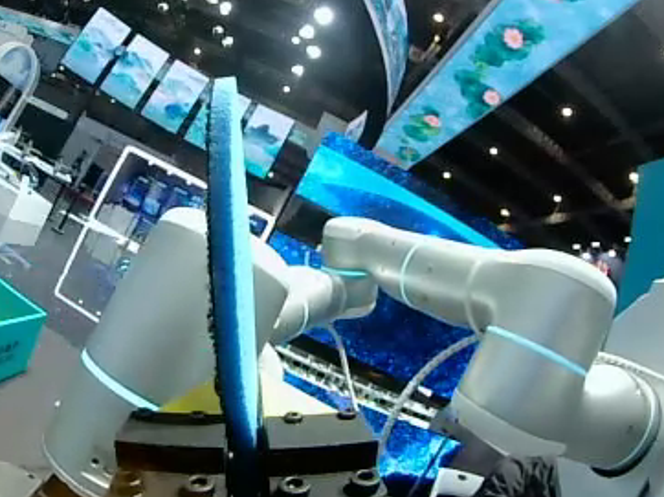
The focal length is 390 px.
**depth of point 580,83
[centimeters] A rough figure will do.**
370 centimeters.

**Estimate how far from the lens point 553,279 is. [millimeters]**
303 millimeters.

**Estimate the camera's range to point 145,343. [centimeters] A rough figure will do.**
18 centimeters.

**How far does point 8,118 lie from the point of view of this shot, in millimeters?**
3845 millimeters.

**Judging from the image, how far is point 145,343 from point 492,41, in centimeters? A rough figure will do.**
436 centimeters.

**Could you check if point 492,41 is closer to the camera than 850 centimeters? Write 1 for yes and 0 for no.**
1

